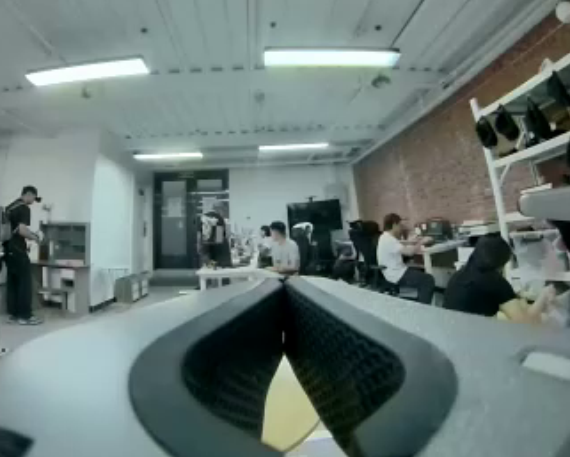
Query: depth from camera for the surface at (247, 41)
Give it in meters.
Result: The depth is 2.180 m.
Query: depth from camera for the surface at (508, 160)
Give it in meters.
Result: The depth is 1.717 m.
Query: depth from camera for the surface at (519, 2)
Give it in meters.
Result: The depth is 1.520 m.
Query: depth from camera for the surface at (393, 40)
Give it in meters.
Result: The depth is 2.259 m.
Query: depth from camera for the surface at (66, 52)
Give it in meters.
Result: The depth is 1.882 m.
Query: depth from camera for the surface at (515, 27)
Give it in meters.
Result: The depth is 1.621 m.
